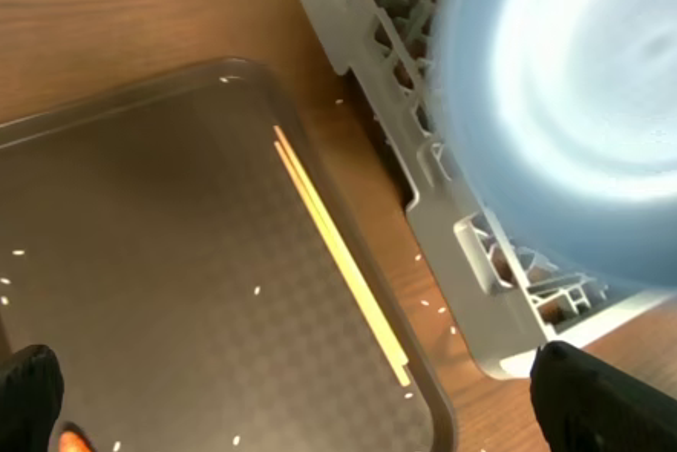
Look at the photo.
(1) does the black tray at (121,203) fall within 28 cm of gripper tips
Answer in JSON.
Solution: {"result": false}
